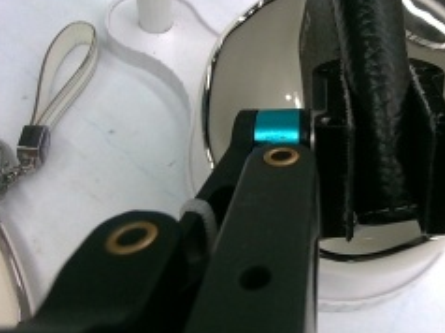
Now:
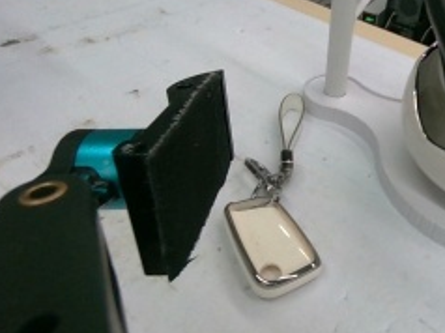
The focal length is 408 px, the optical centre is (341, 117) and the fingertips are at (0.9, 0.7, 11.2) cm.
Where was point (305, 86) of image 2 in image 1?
[112, 9]
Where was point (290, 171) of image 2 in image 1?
[37, 158]
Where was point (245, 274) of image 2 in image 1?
out of view
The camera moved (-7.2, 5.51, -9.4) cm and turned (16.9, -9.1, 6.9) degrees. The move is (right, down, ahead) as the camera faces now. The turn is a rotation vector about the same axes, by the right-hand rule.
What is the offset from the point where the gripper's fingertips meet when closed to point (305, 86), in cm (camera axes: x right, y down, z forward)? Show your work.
In image 1: (112, 9)
Lens distortion: small
Corrected for the turn = (112, 9) rotated by (-16.9, 9.1, -6.9) degrees = (192, 157)
Shift in x = 192 − 305 = -113 px
Pixels from centre = 192 − 341 = -149 px
Depth = (focal length × move right − pixels from centre × move ahead) ÷ shift = (408 × (-7.2) − (-149) × (-9.4)) ÷ (-113) = (-2937.6 − 1400.6) ÷ (-113) = -4338.2 ÷ (-113) = 38.4 cm
Right of the camera = (x − centre x) × depth ÷ focal length = (305 − 341) × 38.4 ÷ 408 = -3.4 cm
Down from the camera = (y − centre y) × depth ÷ focal length = (86 − 117) × 38.4 ÷ 408 = -2.9 cm
From the fingertips = (right, down, depth) − fingertips = (-3.4, -2.9, 38.4) − (0.9, 0.7, 11.2) = (-4.3, -3.6, 27.2) cm
Would closing now pinch that exact spot? no
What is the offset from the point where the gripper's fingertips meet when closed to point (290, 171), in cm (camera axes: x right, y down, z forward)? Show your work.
In image 1: (37, 158)
Lens distortion: small
Corrected for the turn = (37, 158) rotated by (-16.9, 9.1, -6.9) degrees = (121, 309)
Shift in x = 121 − 290 = -169 px
Pixels from centre = 121 − 341 = -220 px
Depth = (focal length × move right − pixels from centre × move ahead) ÷ shift = (408 × (-7.2) − (-220) × (-9.4)) ÷ (-169) = (-2937.6 − 2068) ÷ (-169) = -5005.6 ÷ (-169) = 29.6 cm
Right of the camera = (x − centre x) × depth ÷ focal length = (290 − 341) × 29.6 ÷ 408 = -3.7 cm
Down from the camera = (y − centre y) × depth ÷ focal length = (171 − 117) × 29.6 ÷ 408 = 3.9 cm
From the fingertips = (right, down, depth) − fingertips = (-3.7, 3.9, 29.6) − (0.9, 0.7, 11.2) = (-4.6, 3.2, 18.4) cm
Would closing now pinch that exact spot? no
